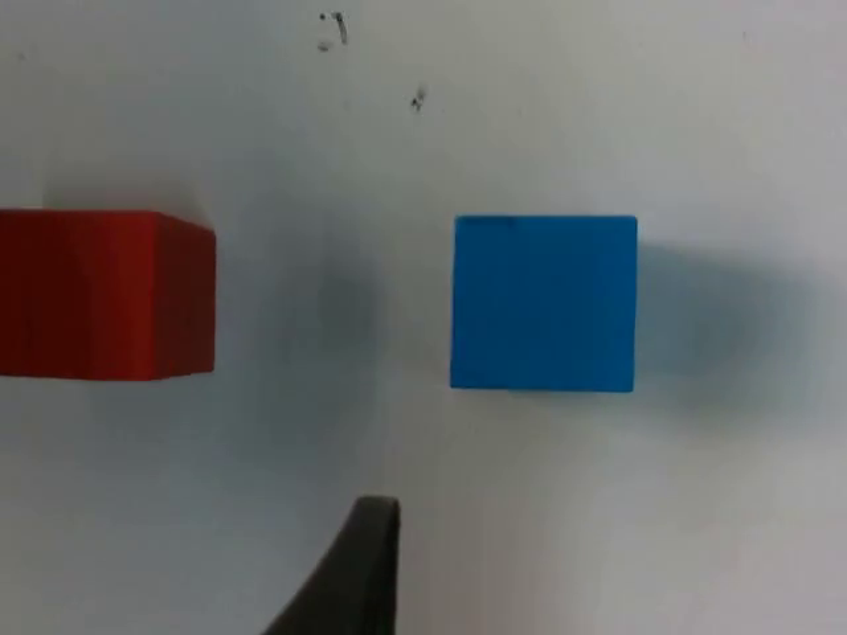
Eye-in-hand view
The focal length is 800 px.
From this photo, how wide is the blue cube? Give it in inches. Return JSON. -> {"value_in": 1.9}
